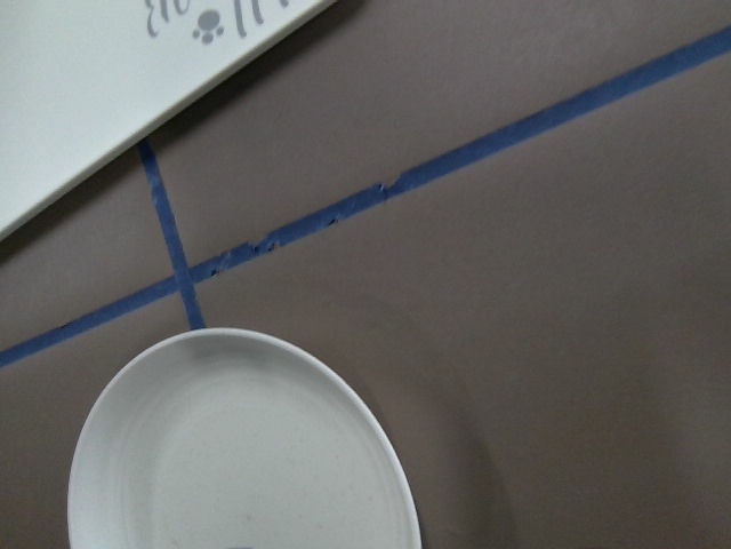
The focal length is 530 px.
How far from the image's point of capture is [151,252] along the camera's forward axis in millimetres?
313

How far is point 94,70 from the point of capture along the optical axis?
0.33 metres

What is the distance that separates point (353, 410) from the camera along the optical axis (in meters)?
0.26

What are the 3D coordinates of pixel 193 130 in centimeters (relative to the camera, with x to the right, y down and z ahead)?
(-10.0, -8.2, 30.5)

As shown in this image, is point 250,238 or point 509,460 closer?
point 509,460

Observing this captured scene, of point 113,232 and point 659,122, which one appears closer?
point 659,122

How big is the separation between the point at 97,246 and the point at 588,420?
0.29 m

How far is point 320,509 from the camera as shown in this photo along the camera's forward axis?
27.1cm

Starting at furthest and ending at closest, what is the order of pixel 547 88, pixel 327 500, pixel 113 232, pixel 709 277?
pixel 113 232
pixel 327 500
pixel 547 88
pixel 709 277

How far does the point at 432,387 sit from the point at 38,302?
26.1cm

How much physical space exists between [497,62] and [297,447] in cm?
21.6

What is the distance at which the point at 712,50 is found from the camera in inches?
8.71

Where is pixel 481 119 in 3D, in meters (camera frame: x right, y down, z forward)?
(0.055, -0.073, 0.252)

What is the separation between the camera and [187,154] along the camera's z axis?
0.31 meters

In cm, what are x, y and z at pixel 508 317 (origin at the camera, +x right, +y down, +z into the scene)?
(6.6, 2.1, 24.6)

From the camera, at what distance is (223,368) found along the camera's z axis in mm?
285

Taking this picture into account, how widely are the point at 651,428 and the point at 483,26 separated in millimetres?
198

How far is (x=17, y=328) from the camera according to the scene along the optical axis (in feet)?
1.14

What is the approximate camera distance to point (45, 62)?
34.2 cm

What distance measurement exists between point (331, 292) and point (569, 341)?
11.7 cm

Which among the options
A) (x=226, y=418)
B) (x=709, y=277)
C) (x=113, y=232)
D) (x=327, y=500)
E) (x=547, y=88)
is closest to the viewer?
(x=709, y=277)

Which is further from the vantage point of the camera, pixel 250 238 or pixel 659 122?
pixel 250 238

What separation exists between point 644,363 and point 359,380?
0.432 ft
